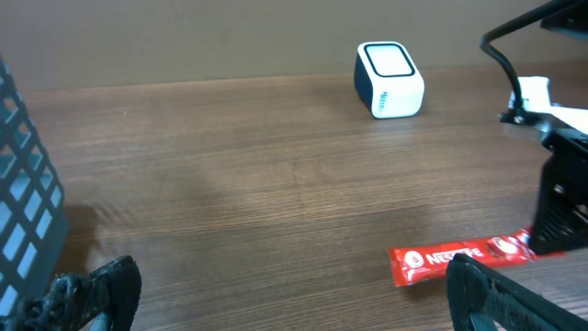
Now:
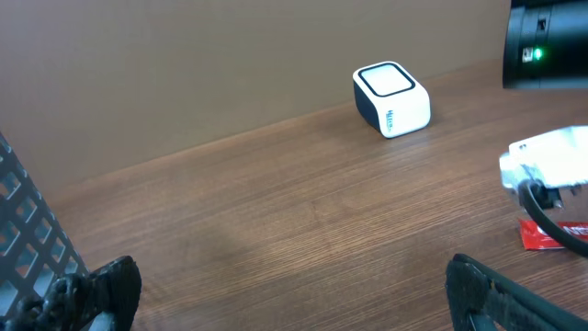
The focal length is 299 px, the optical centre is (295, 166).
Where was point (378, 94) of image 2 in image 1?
[378, 73]
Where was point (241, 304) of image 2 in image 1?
[210, 243]
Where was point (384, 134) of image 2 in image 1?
[374, 114]
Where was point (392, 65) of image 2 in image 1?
[398, 47]
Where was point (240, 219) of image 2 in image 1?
[220, 164]
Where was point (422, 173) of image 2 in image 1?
[400, 158]
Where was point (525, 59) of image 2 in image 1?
moved
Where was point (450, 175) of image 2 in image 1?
[424, 165]
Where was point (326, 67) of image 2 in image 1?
[333, 32]
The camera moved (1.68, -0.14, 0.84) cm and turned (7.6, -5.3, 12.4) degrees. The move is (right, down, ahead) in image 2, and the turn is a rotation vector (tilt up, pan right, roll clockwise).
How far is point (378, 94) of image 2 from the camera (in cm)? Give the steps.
In image 1: (378, 73)
Lens distortion: small
Corrected for the turn = (378, 73) rotated by (-7.6, 5.3, -12.4) degrees = (387, 95)
Parallax in x = 387 - 378 = 9 px, too small to triangulate
Depth ≈ 46.9 cm
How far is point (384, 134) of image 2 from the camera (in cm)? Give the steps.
In image 1: (374, 114)
Lens distortion: small
Corrected for the turn = (374, 114) rotated by (-7.6, 5.3, -12.4) degrees = (393, 134)
Parallax in x = 393 - 384 = 9 px, too small to triangulate
Depth ≈ 47.3 cm
